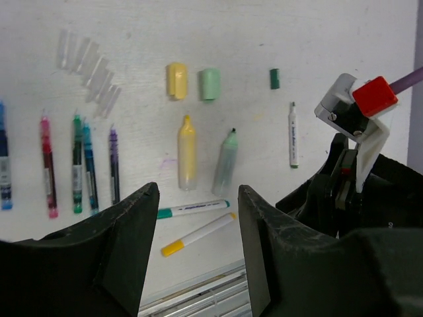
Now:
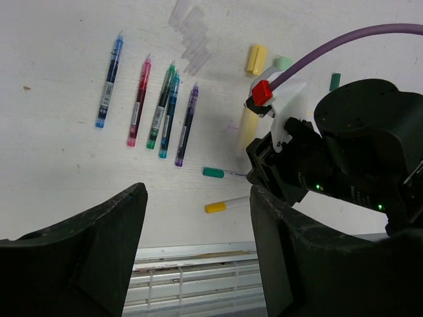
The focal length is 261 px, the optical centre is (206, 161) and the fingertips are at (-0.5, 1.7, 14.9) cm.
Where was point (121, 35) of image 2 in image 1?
[1, 99]
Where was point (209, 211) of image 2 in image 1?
[167, 253]
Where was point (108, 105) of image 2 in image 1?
[9, 182]
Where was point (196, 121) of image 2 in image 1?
[124, 167]
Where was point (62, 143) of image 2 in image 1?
out of view
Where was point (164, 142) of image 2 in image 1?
[92, 201]
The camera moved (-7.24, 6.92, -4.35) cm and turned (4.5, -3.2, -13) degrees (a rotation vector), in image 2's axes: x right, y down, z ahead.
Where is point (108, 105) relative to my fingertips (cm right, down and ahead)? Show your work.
In image 1: (9, 182)
Lens distortion: small
Without the rotation = (9, 182) rotated by (-4.5, 3.2, 13) degrees = (28, 160)
Shift in x = 28 - 108 = -80 px
Pixels from centre = 28 - 206 = -178 px
Depth = (focal length * move right - pixels from centre * move ahead) / shift = (261 * (-7.24) - (-178) * (-4.35)) / (-80) = (-1889.64 - 774.3) / (-80) = -2663.94 / (-80) = 33.3 cm
Right of the camera: about -12.7 cm
Down from the camera: about -7.2 cm
From the fingertips = (right, down, depth) - fingertips = (-12.7, -7.2, 33.3) - (-0.5, 1.7, 14.9) = (-12.2, -8.9, 18.4) cm
Between the fingers? no
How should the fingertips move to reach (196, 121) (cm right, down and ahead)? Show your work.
In image 1: (124, 167)
Lens distortion: small
Without the rotation = (124, 167) rotated by (-4.5, 3.2, 13) degrees = (138, 170)
Shift in x = 138 - 196 = -58 px
Pixels from centre = 138 - 206 = -68 px
Depth = (focal length * move right - pixels from centre * move ahead) / shift = (261 * (-7.24) - (-68) * (-4.35)) / (-58) = (-1889.64 - 295.8) / (-58) = -2185.44 / (-58) = 37.7 cm
Right of the camera = (x - centre x) * depth / focal length = (196 - 206) * 37.7 / 261 = -1.4 cm
Down from the camera = (y - centre y) * depth / focal length = (121 - 161) * 37.7 / 261 = -5.8 cm
From the fingertips = (right, down, depth) - fingertips = (-1.4, -5.8, 37.7) - (-0.5, 1.7, 14.9) = (-0.9, -7.5, 22.8) cm
Between the fingers? no
